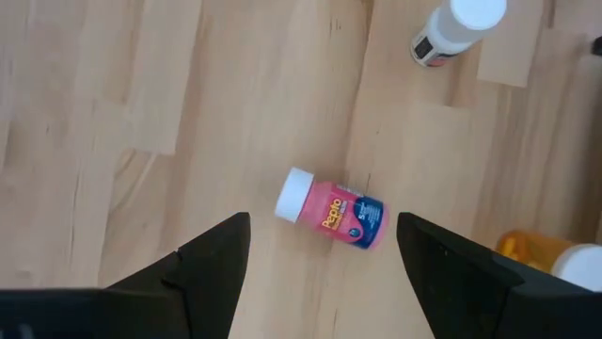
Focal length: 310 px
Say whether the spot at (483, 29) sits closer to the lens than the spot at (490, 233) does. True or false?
true

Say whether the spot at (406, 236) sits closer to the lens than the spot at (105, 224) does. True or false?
true

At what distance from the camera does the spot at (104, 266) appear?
9.7 in

